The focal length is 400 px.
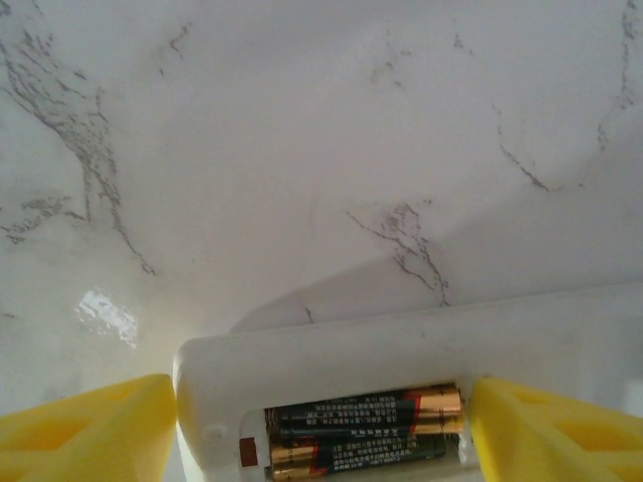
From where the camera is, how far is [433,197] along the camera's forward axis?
0.353 feet

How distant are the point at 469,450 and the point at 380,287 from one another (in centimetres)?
4.6

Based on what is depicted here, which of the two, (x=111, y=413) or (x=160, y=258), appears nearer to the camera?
(x=111, y=413)

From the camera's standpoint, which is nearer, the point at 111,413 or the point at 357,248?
the point at 111,413

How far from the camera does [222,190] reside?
0.337ft

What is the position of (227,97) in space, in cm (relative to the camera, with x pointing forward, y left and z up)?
(10.0, 2.4, 3.7)

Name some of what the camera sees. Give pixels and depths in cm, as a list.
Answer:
- white remote control (402, 345): 9.5 cm

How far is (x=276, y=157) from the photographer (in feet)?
0.34

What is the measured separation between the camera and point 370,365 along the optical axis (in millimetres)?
94

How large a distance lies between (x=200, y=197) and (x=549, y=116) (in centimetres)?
9.7

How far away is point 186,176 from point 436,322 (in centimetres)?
7.4

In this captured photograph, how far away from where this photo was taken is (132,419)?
0.07m

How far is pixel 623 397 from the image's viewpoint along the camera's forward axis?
10.6 cm

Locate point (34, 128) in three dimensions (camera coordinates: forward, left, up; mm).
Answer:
(97, 71, 29)

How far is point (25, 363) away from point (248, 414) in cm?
6.3

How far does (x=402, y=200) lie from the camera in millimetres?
107

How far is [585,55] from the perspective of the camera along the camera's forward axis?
10.6 centimetres
